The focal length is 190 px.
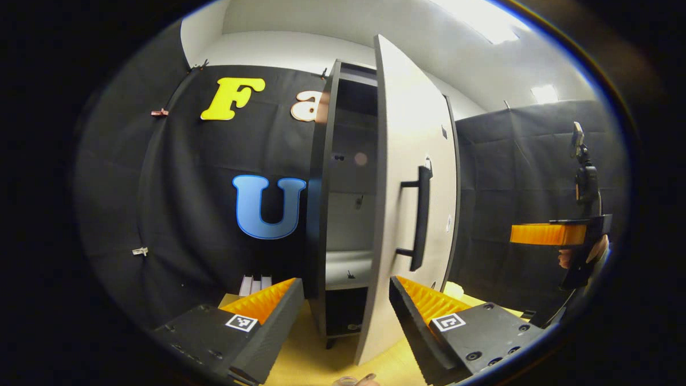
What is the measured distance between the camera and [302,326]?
0.53 metres

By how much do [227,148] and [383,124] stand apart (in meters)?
0.75

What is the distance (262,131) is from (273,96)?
0.754ft

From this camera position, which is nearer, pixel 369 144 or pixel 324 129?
pixel 324 129

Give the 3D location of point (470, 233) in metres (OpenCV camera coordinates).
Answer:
(0.886, 0.321, 1.028)

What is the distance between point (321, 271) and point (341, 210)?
0.34m

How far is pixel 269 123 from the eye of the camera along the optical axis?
74.8 cm

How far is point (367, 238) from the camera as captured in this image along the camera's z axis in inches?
27.49

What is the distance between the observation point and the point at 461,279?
3.209ft

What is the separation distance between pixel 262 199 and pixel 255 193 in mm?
39

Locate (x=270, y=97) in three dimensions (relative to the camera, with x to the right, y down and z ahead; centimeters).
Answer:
(-36.3, -53.9, 74.9)

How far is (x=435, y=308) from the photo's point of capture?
82 millimetres

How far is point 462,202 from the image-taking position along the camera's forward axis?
1.13 meters

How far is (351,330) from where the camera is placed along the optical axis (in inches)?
16.41

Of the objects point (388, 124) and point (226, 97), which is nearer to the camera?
point (388, 124)

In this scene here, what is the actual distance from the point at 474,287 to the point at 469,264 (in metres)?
0.20

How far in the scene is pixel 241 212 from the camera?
27.15 inches

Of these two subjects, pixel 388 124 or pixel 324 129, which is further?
pixel 324 129

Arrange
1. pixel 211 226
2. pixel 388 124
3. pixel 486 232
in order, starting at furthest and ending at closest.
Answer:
1. pixel 486 232
2. pixel 211 226
3. pixel 388 124

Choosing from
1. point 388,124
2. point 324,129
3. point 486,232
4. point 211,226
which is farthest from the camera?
point 486,232

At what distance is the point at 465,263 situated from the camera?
1.00 meters

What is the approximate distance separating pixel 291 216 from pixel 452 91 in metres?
2.45

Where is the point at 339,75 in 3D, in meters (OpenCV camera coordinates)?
(-0.009, -0.336, 0.377)
